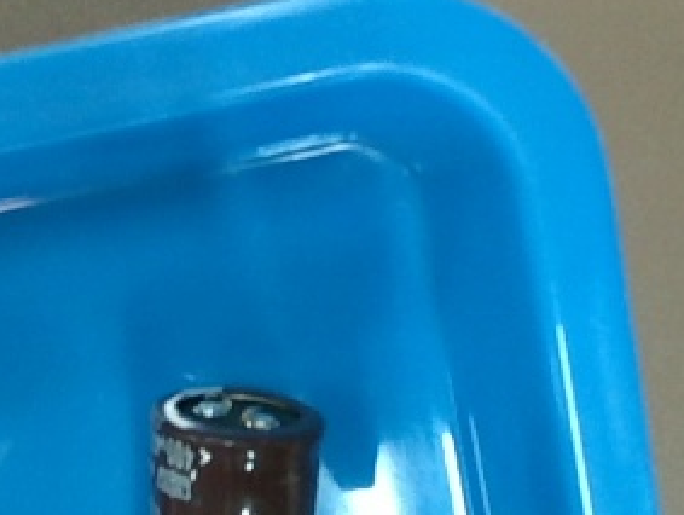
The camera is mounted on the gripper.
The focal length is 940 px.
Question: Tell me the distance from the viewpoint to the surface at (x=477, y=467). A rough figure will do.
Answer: 18 centimeters

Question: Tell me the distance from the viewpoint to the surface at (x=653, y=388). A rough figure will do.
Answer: 19 centimeters

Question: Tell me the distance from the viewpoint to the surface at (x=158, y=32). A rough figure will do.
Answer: 14 centimeters

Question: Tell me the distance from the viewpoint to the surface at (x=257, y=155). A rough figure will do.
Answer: 17 centimeters

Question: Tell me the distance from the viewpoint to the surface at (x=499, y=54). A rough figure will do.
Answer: 14 centimeters

